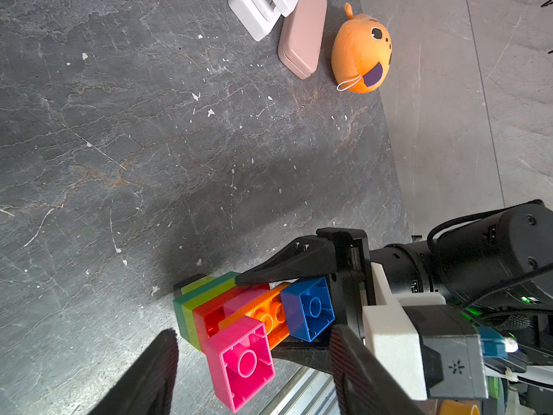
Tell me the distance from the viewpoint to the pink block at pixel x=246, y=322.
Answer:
The camera is 6 inches from the pink block at pixel x=246, y=322.
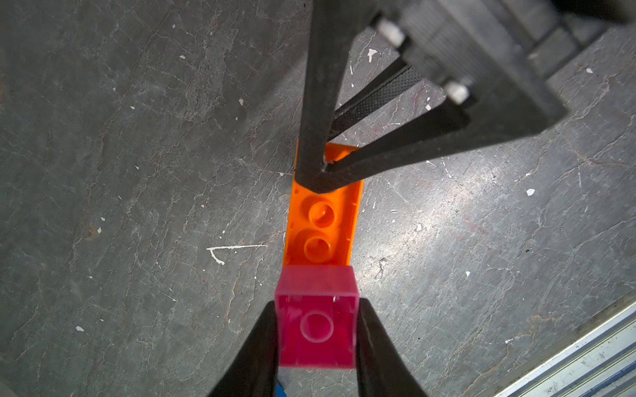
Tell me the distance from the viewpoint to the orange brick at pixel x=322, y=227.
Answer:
The camera is 4 inches from the orange brick at pixel x=322, y=227.
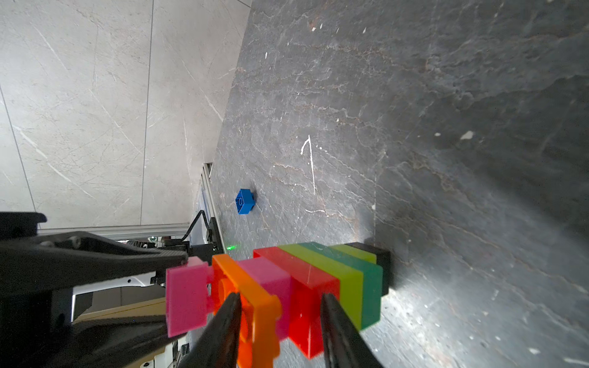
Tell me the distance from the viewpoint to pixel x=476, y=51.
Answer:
The camera is 5 inches from pixel x=476, y=51.
